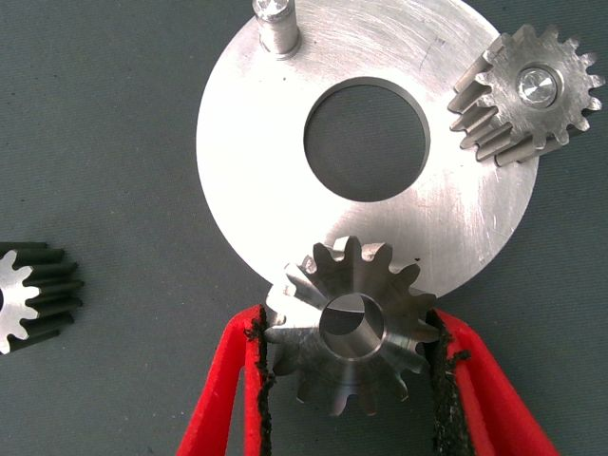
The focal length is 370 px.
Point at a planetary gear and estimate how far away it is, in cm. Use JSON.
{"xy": [36, 285], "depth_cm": 13.0}
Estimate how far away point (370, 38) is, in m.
0.144
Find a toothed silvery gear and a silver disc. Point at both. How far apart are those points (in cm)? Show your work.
Toothed silvery gear: pixel (524, 99), depth ≈ 11.5 cm
Silver disc: pixel (448, 223), depth ≈ 14.1 cm
Difference in the image plane ≈ 4.1 cm
Depth difference = 14.1 − 11.5 = 2.6 cm
Straight-line distance = √(difference in the image plane² + depth difference²) = √(4.1² + 2.6²) = 4.9 cm
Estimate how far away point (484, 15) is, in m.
0.151
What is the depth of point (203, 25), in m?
0.153
